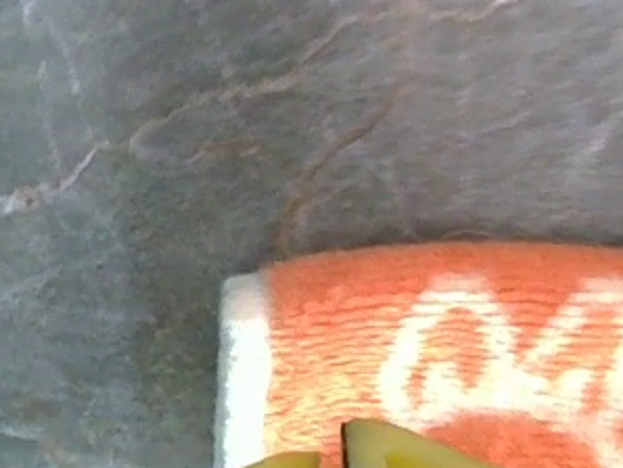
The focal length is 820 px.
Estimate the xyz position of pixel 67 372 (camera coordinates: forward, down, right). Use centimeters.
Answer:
(12.0, 2.0, -3.5)

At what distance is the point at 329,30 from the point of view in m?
0.112

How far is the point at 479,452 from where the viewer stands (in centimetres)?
12.5

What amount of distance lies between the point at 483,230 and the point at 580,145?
0.062ft

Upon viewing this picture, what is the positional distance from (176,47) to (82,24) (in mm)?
13

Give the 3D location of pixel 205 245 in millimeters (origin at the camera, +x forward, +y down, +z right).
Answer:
(117, 1, -15)

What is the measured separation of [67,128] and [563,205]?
7.2cm

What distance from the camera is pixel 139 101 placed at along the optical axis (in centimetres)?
11.2

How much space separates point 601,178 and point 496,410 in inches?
1.47

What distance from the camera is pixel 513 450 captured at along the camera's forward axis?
0.125 metres

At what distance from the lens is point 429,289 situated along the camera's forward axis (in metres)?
0.117

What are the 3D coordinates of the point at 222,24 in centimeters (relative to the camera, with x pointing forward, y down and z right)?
(11.0, -2.9, -1.2)

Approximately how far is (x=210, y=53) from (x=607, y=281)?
65mm

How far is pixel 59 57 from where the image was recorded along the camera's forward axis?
0.109m

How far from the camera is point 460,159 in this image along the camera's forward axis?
11.8 centimetres

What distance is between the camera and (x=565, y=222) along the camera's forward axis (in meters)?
0.121

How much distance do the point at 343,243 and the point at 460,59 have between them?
0.102ft

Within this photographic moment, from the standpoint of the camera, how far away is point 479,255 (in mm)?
118
